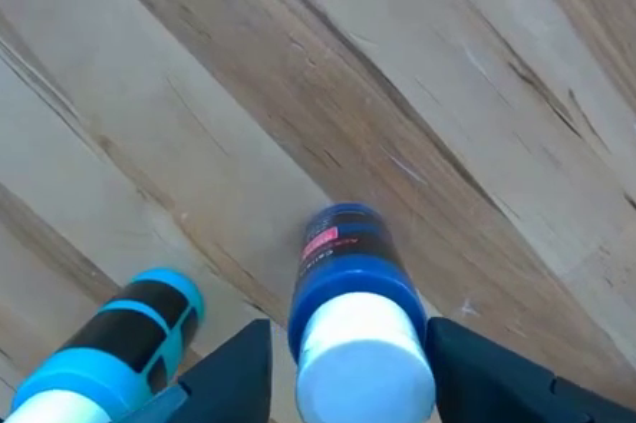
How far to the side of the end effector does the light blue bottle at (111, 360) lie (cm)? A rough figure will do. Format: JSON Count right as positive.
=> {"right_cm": -7}
